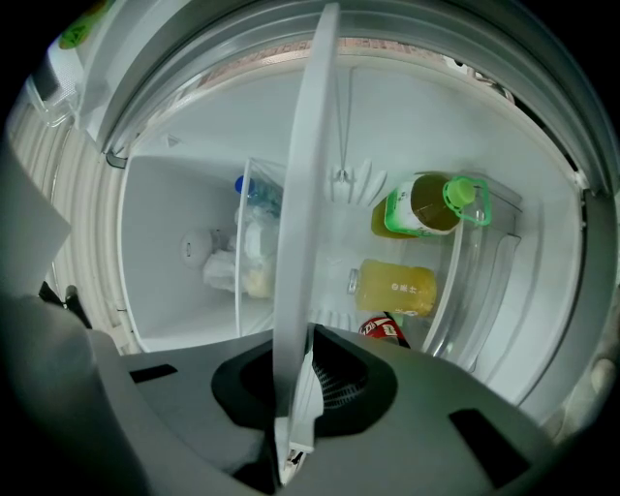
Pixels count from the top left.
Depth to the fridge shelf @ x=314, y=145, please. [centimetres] 5.3 cm
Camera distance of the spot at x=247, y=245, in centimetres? 32.8 cm
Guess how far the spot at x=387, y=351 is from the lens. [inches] 2.6 in
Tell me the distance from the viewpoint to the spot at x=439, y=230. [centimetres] 17.4 cm
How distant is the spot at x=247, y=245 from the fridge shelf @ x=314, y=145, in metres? 0.315 m
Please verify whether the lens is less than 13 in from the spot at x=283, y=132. yes
